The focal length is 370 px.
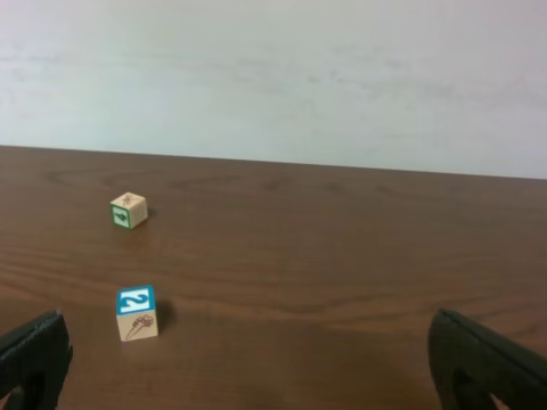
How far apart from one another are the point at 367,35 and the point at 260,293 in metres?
0.410

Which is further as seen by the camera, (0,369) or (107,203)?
(107,203)

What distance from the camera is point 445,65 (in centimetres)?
56.1

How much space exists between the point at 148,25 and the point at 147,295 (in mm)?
440

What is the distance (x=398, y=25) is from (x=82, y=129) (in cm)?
53.8

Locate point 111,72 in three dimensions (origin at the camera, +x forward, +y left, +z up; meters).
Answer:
(0.582, 0.266, 0.218)

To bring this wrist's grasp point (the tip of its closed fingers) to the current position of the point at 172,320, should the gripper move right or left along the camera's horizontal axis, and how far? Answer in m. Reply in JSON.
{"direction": "left", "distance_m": 0.079}

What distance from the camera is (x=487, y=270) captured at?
41.1 centimetres

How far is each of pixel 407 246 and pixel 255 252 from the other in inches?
6.96

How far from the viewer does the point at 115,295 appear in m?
0.332

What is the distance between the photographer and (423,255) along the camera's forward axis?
42.7 cm

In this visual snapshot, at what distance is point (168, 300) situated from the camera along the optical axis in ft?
1.091

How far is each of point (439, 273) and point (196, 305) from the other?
253 millimetres

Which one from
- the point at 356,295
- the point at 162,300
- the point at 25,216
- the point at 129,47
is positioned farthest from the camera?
the point at 129,47

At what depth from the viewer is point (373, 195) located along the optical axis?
0.550 meters

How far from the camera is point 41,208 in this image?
1.468 ft

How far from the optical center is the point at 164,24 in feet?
1.790

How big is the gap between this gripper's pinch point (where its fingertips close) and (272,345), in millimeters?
221

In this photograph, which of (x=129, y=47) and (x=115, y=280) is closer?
(x=115, y=280)

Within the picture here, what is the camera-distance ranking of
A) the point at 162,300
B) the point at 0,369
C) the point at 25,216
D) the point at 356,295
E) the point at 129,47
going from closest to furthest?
the point at 0,369
the point at 162,300
the point at 356,295
the point at 25,216
the point at 129,47

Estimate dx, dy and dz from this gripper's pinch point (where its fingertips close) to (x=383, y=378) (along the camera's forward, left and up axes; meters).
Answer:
(0.189, -0.090, -0.096)

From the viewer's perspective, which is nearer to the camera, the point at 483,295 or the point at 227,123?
the point at 483,295

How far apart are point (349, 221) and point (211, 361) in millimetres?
264

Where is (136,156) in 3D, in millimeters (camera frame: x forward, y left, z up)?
(613, 235, 83)

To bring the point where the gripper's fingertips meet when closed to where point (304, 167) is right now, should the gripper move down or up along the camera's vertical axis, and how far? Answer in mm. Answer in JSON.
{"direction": "up", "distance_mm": 96}

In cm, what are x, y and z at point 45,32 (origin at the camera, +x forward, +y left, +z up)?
(55.6, 36.5, 27.6)

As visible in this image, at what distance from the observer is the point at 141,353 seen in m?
0.281
